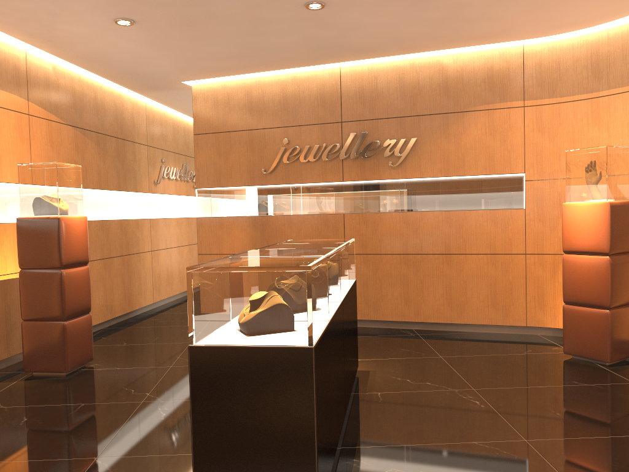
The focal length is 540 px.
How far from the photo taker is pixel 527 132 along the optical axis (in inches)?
242

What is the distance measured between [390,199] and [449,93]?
1415 mm

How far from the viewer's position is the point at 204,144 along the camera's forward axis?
7.52 m

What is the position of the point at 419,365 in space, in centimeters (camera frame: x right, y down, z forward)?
(100, 122, 515)

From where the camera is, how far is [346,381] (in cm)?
390

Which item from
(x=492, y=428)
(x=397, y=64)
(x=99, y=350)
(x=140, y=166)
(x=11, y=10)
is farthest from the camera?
(x=140, y=166)

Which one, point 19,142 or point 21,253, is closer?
point 21,253

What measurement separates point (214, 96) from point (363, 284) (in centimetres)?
325

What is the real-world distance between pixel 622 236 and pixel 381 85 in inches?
126

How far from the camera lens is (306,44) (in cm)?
597

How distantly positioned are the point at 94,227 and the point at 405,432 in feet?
16.7

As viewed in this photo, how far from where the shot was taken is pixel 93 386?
478cm

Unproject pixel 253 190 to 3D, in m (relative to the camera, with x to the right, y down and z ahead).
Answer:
(-0.82, -0.61, 7.31)

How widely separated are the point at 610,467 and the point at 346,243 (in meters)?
2.20

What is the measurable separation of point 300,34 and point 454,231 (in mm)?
2842

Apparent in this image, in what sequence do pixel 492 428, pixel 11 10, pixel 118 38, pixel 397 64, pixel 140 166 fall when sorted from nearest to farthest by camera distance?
pixel 492 428, pixel 11 10, pixel 118 38, pixel 397 64, pixel 140 166

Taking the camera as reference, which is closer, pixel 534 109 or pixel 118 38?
pixel 118 38

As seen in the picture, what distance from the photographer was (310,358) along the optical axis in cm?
250

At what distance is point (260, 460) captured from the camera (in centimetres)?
256

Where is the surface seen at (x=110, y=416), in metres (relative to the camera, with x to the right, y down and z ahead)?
(-1.50, 1.34, 4.02)

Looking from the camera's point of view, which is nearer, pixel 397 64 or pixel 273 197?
pixel 397 64

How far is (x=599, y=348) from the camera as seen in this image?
4982 millimetres

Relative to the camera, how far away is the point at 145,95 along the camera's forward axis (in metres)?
8.24
